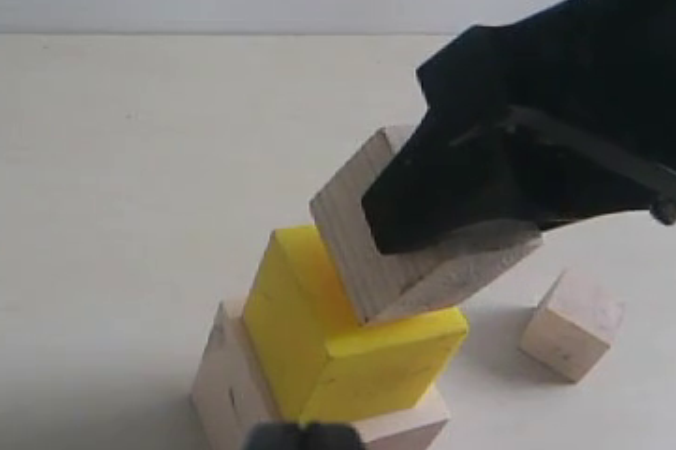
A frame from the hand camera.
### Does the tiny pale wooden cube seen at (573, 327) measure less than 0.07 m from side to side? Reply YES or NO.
YES.

